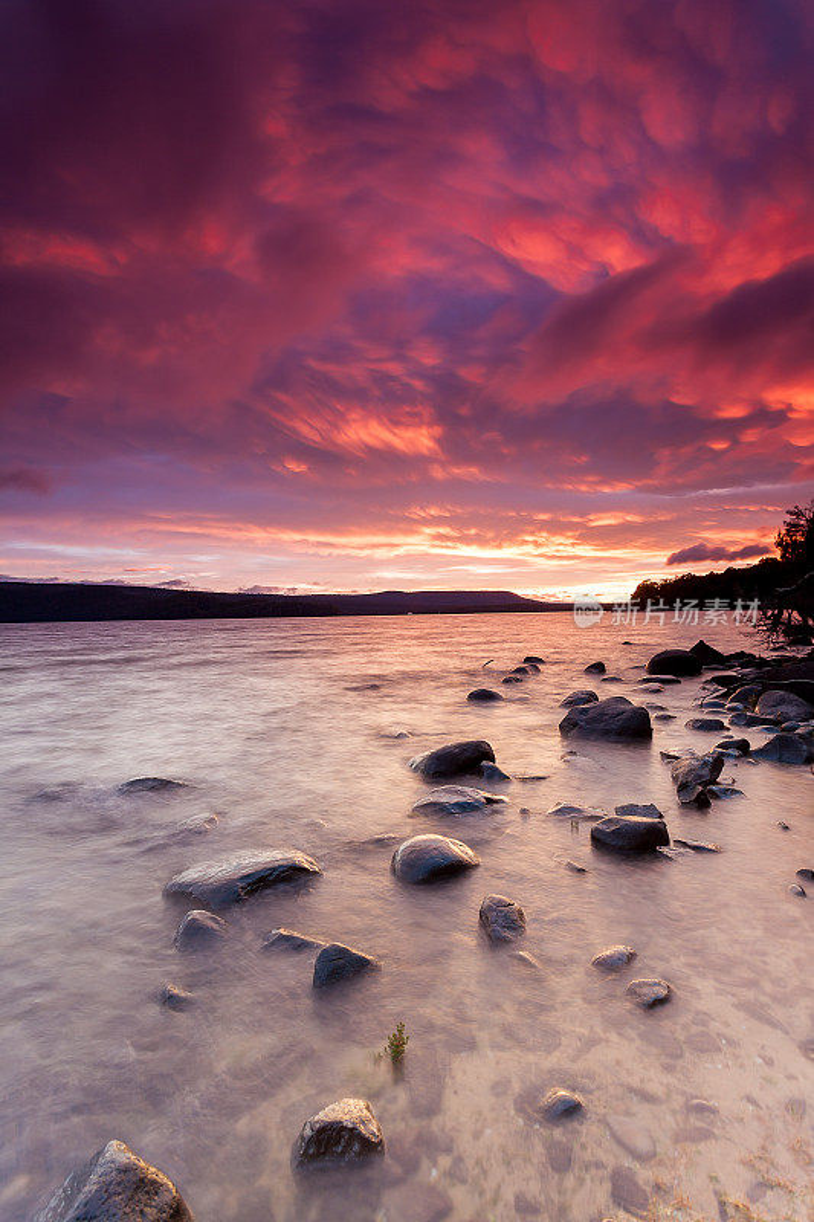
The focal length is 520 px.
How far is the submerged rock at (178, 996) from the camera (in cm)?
295.1
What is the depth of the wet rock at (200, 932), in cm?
354.3
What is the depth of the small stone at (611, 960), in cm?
318.6
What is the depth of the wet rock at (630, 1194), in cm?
187.7
